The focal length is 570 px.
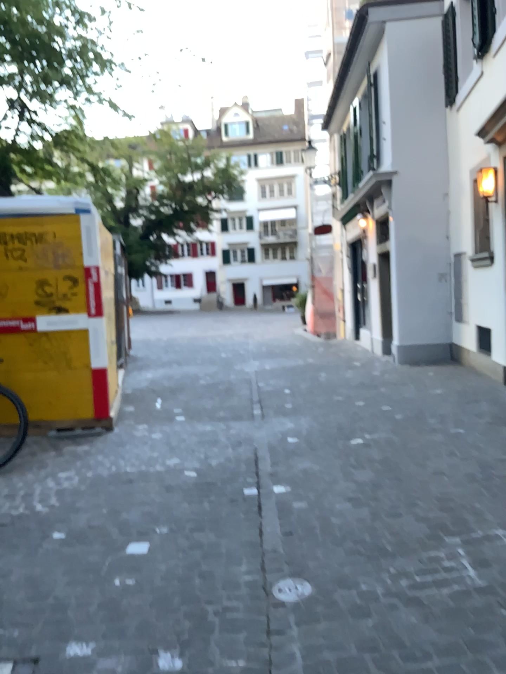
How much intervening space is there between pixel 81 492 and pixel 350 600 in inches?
90.0

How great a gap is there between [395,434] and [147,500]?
223 centimetres

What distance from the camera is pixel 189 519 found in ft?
11.3

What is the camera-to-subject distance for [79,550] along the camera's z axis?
9.96ft

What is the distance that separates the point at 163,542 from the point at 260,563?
60cm

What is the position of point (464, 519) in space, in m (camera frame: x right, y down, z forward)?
(1.14, 1.02, 3.06)

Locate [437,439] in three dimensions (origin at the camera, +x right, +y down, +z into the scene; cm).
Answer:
(150, 89, 461)

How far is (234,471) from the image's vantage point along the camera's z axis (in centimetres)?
433

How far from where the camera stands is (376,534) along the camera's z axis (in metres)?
2.98

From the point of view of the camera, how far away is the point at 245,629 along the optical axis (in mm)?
2252

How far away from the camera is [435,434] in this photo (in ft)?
15.6

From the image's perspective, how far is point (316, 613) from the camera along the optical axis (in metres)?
2.32

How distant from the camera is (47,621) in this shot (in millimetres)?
2354

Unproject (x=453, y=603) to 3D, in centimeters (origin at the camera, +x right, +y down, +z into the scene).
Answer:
(81, 110, 229)

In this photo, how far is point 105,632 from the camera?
2.26 m
